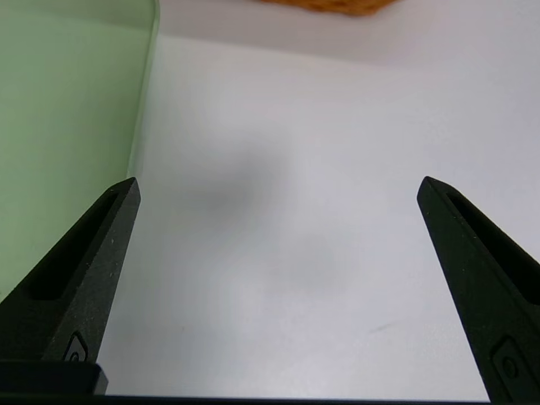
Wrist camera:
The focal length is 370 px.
camera depth of the point at [418, 359] ... 284 mm
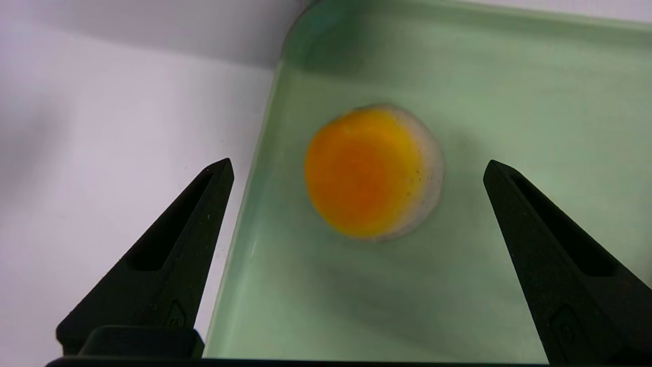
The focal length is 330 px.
camera depth of the point at [144, 75] ... 229 mm
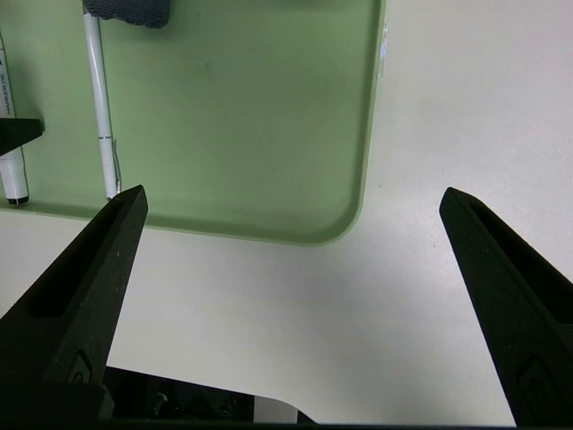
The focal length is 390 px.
camera depth of the point at [396, 307] ... 283 mm
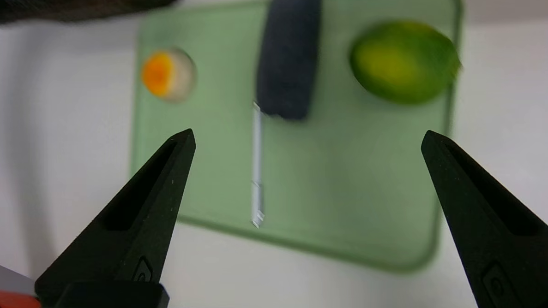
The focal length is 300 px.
camera depth of the point at [361, 217] ... 294 mm
